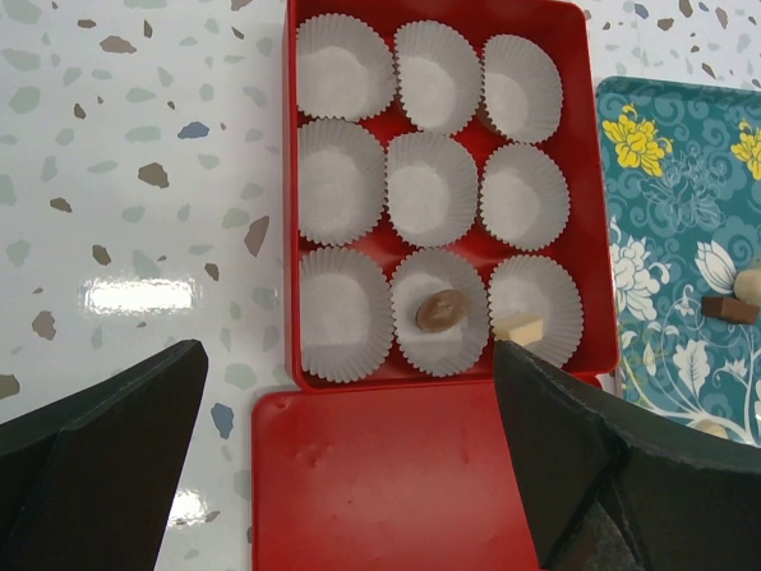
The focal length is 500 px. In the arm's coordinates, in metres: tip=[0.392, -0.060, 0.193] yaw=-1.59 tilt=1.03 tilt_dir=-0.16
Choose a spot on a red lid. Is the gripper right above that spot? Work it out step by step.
Red lid: pixel (393, 478)
Going straight down, the gripper lands at: (305, 352)
Gap right in the image ≈ 0.065 m
Gap up in the image ≈ -0.080 m
Image right, in the arm's axes = (cos(yaw), sin(yaw)) = (cos(-1.59), sin(-1.59)) = (-0.019, -1.000)
Image up, in the arm's axes = (-sin(yaw), cos(yaw)) = (1.000, -0.019)
Move = gap right * image right + gap up * image up = 0.065 * (-0.019, -1.000) + (-0.080) * (1.000, -0.019) = (-0.081, -0.063) m
New position = tip + move = (0.392, -0.060) + (-0.081, -0.063) = (0.311, -0.123) m
Distance to move = sqrt((-0.081)^2 + (-0.063)^2) = 0.103 m
Lined up (within 0.02 m)? 0.103 >= 0.02, so no
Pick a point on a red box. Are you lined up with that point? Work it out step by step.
Red box: pixel (387, 3)
Going straight down, the gripper lands at: (305, 352)
Gap right in the image ≈ 0.050 m
Gap up in the image ≈ 0.228 m
Image right, in the arm's axes = (cos(yaw), sin(yaw)) = (cos(-1.59), sin(-1.59)) = (-0.019, -1.000)
Image up, in the arm's axes = (-sin(yaw), cos(yaw)) = (1.000, -0.019)
Move = gap right * image right + gap up * image up = 0.050 * (-0.019, -1.000) + 0.228 * (1.000, -0.019) = (0.227, -0.054) m
New position = tip + move = (0.392, -0.060) + (0.227, -0.054) = (0.619, -0.114) m
Distance to move = sqrt(0.227^2 + (-0.054)^2) = 0.233 m
Lined up (within 0.02 m)? 0.233 >= 0.02, so no
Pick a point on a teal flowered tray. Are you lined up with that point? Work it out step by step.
Teal flowered tray: pixel (688, 150)
Going straight down, the gripper lands at: (305, 352)
Gap right in the image ≈ 0.322 m
Gap up in the image ≈ 0.168 m
Image right, in the arm's axes = (cos(yaw), sin(yaw)) = (cos(-1.59), sin(-1.59)) = (-0.019, -1.000)
Image up, in the arm's axes = (-sin(yaw), cos(yaw)) = (1.000, -0.019)
Move = gap right * image right + gap up * image up = 0.322 * (-0.019, -1.000) + 0.168 * (1.000, -0.019) = (0.162, -0.325) m
New position = tip + move = (0.392, -0.060) + (0.162, -0.325) = (0.554, -0.385) m
Distance to move = sqrt(0.162^2 + (-0.325)^2) = 0.363 m
Lined up (within 0.02 m)? 0.363 >= 0.02, so no
